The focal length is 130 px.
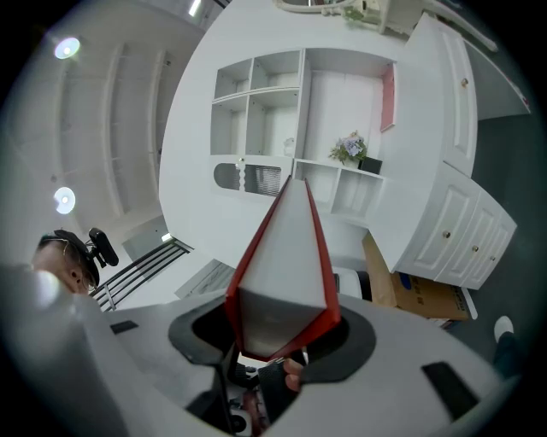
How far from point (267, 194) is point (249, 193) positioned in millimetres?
117

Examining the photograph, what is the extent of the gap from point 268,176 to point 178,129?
1.397 metres

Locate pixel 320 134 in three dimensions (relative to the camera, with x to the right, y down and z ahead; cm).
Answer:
(30.6, -57.4, 73.3)

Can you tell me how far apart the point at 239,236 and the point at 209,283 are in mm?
964

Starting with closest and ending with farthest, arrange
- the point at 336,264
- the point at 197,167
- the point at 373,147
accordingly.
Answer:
the point at 373,147, the point at 336,264, the point at 197,167

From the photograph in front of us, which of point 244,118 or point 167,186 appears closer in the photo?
point 244,118

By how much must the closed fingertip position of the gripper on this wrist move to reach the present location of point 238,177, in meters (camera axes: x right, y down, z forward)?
(-0.223, -0.344, 0.705)

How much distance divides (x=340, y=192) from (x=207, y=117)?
4.371 ft

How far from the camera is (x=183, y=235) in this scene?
1837 millimetres

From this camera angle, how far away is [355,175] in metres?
0.754

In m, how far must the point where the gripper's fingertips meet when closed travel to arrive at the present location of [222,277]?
2.120

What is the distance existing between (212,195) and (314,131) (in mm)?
1099

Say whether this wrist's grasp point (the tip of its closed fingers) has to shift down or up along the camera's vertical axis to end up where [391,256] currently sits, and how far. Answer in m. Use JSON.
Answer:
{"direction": "down", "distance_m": 0.071}

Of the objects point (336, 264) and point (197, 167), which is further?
point (197, 167)

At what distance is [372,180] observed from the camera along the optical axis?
2.192 feet

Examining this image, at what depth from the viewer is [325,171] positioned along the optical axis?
2.685 ft

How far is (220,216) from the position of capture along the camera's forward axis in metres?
1.326

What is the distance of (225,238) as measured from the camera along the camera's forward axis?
143.3cm

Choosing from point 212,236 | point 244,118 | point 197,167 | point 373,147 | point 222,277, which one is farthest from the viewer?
point 222,277

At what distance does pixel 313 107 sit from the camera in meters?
0.672

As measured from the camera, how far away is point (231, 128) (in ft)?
2.916

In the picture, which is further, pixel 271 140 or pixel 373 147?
pixel 271 140

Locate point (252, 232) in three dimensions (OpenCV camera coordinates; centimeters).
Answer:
(-20.7, 11.3, 124.6)

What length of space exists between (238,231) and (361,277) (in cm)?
119.6

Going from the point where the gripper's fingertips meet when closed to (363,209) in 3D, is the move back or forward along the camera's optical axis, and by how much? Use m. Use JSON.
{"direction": "forward", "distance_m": 0.638}

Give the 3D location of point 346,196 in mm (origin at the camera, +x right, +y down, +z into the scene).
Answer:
(513, -172, 833)

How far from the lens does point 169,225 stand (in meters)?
1.961
